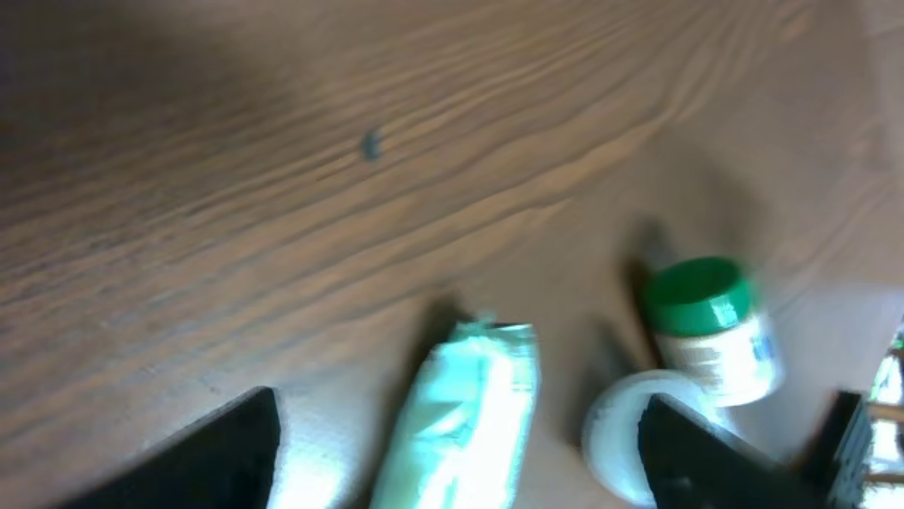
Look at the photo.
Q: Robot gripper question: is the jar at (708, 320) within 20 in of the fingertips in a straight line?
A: yes
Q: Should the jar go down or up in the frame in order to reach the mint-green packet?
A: down
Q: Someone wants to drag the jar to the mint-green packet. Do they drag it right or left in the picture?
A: left
